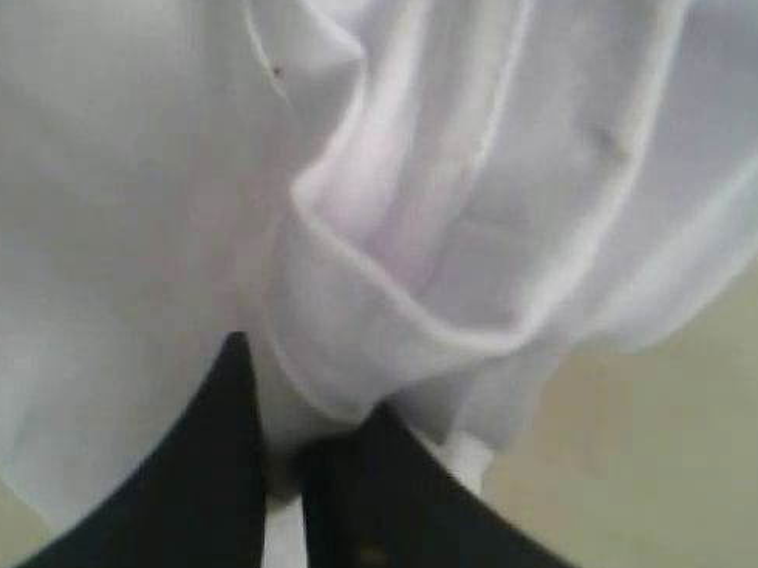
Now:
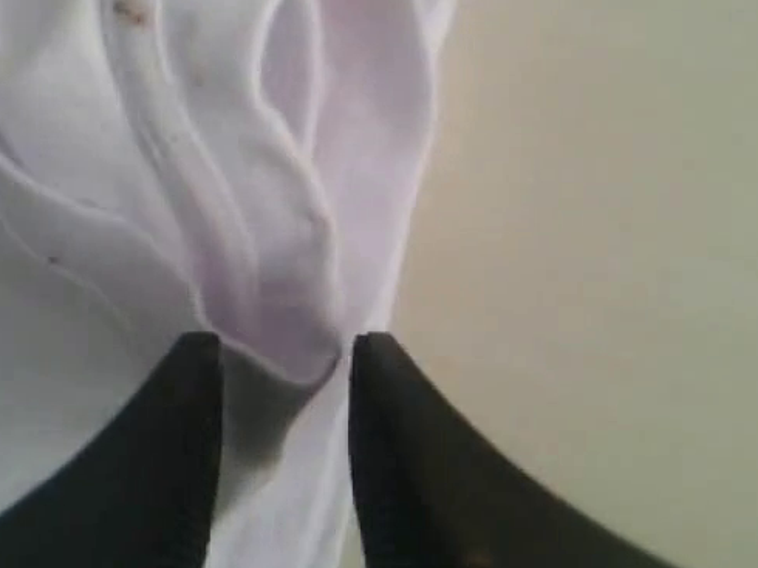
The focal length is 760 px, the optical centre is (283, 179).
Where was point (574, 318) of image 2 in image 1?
out of view
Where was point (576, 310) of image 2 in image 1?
out of view
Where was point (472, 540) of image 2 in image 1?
on the gripper
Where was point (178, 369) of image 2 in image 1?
on the gripper
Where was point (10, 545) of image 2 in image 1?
on the gripper
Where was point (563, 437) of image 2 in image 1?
out of view
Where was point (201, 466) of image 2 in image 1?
on the gripper
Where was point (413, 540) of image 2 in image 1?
on the gripper
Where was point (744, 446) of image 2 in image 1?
out of view
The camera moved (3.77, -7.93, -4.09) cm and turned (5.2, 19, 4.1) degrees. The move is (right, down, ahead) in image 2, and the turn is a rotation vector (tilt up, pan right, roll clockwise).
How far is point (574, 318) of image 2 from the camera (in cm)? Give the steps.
Same point in image 1: out of view, so can't triangulate
Depth ≈ 13.8 cm
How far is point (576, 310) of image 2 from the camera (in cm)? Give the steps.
Same point in image 1: out of view, so can't triangulate
Depth ≈ 13.8 cm
